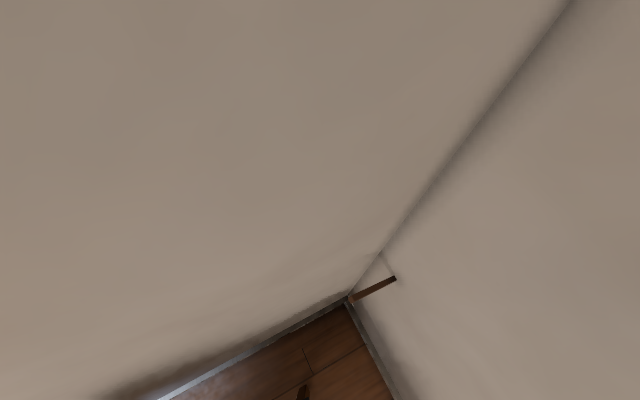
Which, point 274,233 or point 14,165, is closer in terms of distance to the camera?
point 14,165

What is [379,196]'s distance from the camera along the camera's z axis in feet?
1.195

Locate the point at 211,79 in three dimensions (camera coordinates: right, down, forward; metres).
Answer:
(-0.048, -0.053, 0.120)

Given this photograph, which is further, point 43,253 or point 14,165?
point 43,253

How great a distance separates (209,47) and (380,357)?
1.590 metres

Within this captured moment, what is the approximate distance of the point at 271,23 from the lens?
11.2cm

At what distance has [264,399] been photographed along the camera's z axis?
137.2 cm

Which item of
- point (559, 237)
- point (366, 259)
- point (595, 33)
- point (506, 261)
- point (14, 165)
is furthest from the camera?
point (366, 259)

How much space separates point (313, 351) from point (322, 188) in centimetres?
147.2

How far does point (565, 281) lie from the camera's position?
11.59 inches

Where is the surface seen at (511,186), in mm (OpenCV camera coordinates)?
(217, -15, 307)

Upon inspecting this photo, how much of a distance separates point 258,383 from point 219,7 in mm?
1679

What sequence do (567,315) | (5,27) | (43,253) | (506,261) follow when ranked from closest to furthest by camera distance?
1. (5,27)
2. (43,253)
3. (567,315)
4. (506,261)

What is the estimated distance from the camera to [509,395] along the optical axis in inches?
18.85

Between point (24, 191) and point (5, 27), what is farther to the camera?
point (24, 191)

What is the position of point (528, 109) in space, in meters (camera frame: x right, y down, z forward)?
(0.198, -0.086, 0.257)

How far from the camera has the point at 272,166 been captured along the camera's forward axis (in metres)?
0.195

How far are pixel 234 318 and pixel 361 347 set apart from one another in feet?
3.755

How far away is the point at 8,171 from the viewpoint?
0.111 metres

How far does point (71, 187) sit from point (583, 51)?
0.345 meters

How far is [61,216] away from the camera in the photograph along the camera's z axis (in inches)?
5.62

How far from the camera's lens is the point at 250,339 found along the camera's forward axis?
1.055 m

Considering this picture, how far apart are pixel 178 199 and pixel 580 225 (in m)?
0.349
